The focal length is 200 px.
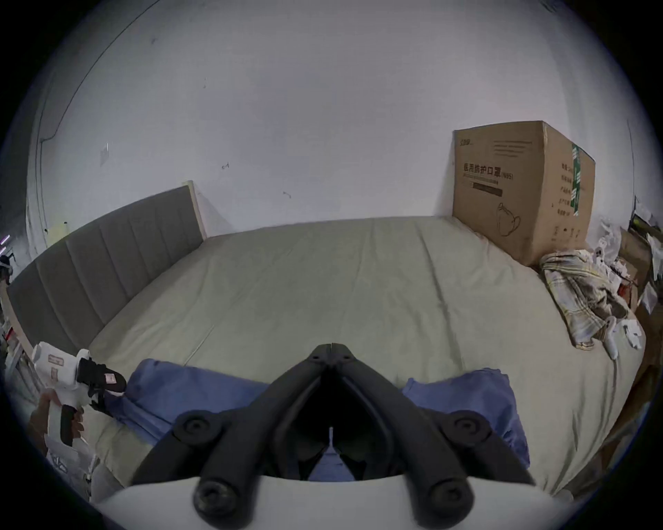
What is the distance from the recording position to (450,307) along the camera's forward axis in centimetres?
35.9

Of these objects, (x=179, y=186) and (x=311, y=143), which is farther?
(x=179, y=186)

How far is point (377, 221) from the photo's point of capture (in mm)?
922

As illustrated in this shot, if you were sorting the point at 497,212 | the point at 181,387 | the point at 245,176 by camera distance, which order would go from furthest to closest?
1. the point at 245,176
2. the point at 497,212
3. the point at 181,387

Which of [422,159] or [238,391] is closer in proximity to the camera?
[238,391]

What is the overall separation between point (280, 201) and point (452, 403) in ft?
3.44

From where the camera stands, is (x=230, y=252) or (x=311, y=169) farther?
(x=311, y=169)

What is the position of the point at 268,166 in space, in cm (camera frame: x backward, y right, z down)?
(-89.6, -32.2, -51.1)

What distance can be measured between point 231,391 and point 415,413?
30.1 cm

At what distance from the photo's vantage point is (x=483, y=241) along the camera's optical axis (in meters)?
0.63

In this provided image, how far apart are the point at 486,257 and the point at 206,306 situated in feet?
2.80

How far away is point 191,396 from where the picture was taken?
0.22 metres

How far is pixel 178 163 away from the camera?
85.6cm

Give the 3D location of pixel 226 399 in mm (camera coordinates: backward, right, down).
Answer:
(-226, -159, 203)

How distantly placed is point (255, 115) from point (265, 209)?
527mm

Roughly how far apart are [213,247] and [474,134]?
1.37 m

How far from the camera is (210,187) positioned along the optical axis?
94.3 centimetres

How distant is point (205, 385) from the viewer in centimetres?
24.3

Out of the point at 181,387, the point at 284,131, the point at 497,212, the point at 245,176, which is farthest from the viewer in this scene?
the point at 245,176

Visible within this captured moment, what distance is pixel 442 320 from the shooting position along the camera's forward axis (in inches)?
13.13

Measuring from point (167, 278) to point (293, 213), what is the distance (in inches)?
27.40

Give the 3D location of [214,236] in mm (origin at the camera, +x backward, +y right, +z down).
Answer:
(-1061, -717, -175)

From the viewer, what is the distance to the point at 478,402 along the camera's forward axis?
0.17 metres
